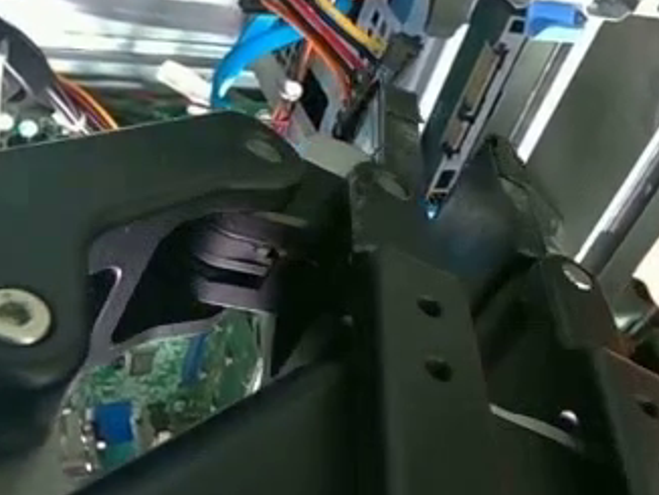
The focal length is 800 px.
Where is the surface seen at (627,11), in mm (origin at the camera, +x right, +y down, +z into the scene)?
(86, -68, 221)

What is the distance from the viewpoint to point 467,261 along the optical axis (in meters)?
0.14

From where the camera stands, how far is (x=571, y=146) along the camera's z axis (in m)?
0.31

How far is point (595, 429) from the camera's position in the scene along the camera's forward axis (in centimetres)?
9.3

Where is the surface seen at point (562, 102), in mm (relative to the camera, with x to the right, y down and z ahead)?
(95, -59, 318)

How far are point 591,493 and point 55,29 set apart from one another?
0.31 metres

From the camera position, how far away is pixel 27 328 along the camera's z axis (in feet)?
0.24

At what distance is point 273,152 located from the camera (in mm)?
119

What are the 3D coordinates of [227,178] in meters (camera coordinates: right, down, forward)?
(-0.014, -0.009, 0.108)

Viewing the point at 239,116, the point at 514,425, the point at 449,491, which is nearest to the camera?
the point at 449,491

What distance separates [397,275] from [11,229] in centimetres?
4.3

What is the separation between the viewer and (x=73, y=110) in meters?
0.28

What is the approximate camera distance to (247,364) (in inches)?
16.55

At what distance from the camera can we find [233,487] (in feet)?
0.24

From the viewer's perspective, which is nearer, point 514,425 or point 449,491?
point 449,491

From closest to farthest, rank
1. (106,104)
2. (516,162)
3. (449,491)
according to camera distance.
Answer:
(449,491)
(516,162)
(106,104)

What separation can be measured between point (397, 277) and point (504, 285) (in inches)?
1.56

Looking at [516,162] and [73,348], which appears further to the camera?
[516,162]

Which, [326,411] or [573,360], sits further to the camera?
[573,360]

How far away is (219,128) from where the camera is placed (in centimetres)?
11.4

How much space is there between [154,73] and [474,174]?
0.25m

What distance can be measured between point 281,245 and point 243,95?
234 millimetres

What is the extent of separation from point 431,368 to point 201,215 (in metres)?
0.04
